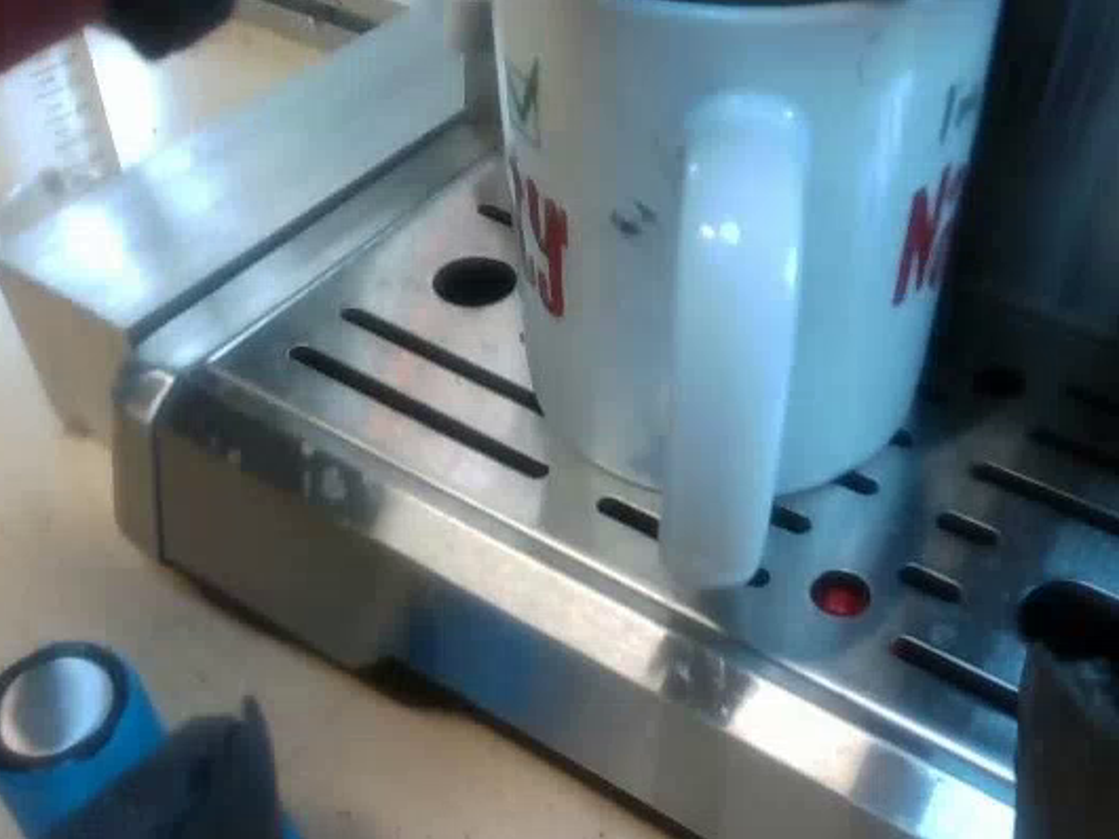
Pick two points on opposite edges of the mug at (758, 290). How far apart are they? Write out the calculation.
Real size ≈ 7.3 cm
Edge pixels: (522, 290), (936, 290)
Size in pixels = 936 - 522 = 414 px
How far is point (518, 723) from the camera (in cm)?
24.6
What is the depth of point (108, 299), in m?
0.296
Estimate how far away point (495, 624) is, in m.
0.230
